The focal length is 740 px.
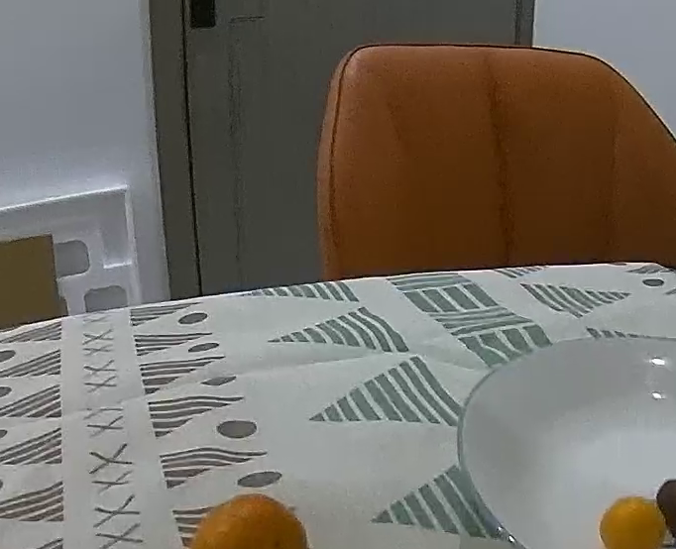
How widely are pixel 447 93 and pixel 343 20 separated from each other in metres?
0.915

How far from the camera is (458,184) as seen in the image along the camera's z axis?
0.774 m

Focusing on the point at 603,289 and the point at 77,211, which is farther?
the point at 77,211

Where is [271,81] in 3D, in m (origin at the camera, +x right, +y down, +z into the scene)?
(-0.150, -0.434, 1.608)

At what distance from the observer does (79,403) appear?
367 millimetres

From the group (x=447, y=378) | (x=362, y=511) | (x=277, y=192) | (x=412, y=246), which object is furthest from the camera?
(x=277, y=192)

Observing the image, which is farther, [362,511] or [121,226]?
[121,226]

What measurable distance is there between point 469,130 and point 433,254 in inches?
5.94

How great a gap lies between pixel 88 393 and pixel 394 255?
377 millimetres

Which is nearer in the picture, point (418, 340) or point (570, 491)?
point (570, 491)

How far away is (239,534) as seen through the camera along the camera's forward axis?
227 mm

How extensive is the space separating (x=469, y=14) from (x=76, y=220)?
3.298ft

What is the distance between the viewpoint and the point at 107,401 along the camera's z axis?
369 millimetres

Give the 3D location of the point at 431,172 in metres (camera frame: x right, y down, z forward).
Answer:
(0.094, -0.106, 0.752)

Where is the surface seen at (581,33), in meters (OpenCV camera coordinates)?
(0.516, -0.554, 1.512)

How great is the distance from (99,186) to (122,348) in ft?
4.115

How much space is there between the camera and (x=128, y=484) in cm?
29.8

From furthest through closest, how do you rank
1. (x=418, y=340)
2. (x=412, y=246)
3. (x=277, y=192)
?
1. (x=277, y=192)
2. (x=412, y=246)
3. (x=418, y=340)

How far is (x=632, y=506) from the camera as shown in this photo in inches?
9.57

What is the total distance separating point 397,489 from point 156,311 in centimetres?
24.7

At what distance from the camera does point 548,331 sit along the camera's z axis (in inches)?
16.69

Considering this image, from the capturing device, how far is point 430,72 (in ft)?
2.541

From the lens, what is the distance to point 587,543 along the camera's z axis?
25.5 centimetres
